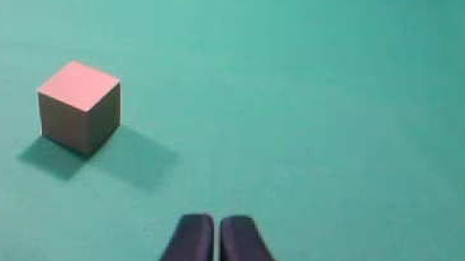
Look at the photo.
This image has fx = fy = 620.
Query: Do you know how wide the cube block is? Reply in plain English.
Result: From the image, the width of the cube block is estimated at 46 mm.
Query: Guess how far the cube block is from the lens. Reply in plain English.
Result: Measured from the camera, the cube block is 297 mm away.
